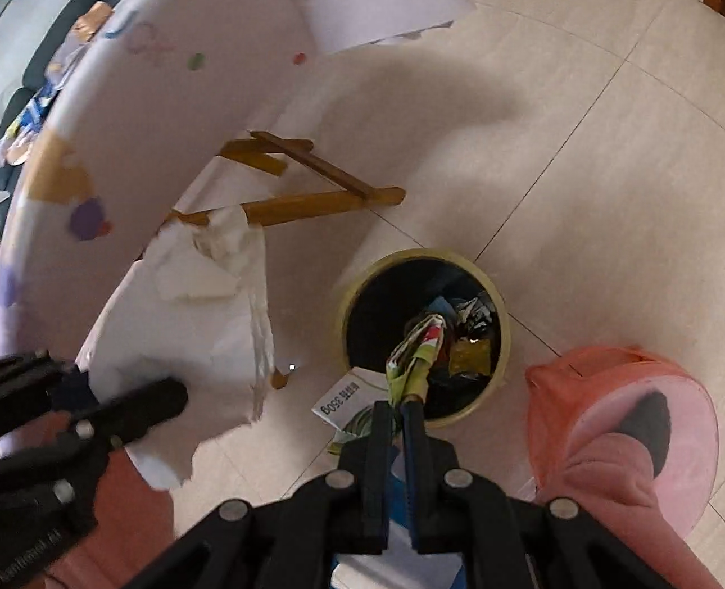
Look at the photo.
<question>From where this photo was taken, how far away is the point at <125, 234>? Answer in cm. Roughly is fine.</question>
<answer>20 cm.</answer>
<question>From where this photo was taken, how far away is the point at <560, 247>? Answer in cm. Roughly is fine.</question>
<answer>57 cm.</answer>
<question>From where this photo was taken, how far away is the point at <558, 119>? Answer in cm. Roughly is fine.</question>
<answer>60 cm.</answer>
<question>From where this photo was taken, how far away is the point at <315, 241>? Answer in cm. Roughly is fine.</question>
<answer>81 cm.</answer>
<question>From where this photo was taken, how far away is the point at <472, 536>? Answer in cm. Roughly is fine.</question>
<answer>6 cm.</answer>
